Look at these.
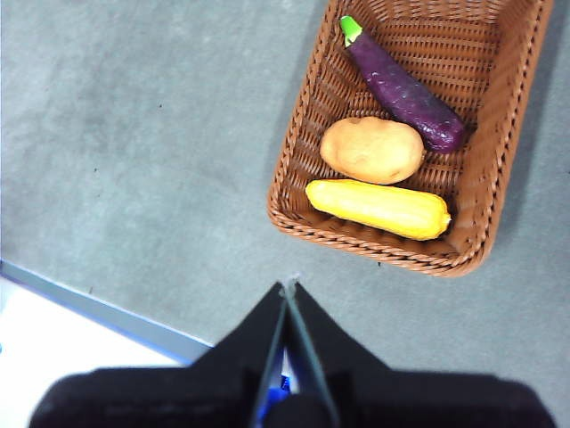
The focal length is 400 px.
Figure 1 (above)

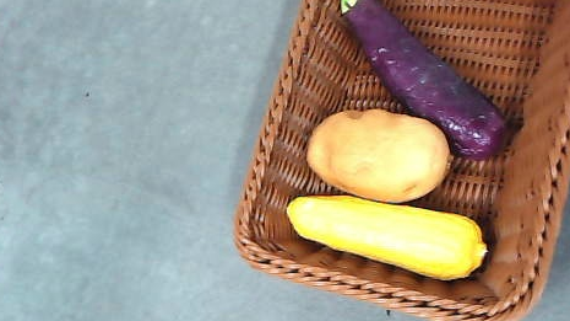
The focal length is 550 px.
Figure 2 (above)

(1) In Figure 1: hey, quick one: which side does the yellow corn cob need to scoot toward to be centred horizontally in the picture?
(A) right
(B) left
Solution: B
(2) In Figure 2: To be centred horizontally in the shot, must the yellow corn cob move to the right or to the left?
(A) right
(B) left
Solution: B
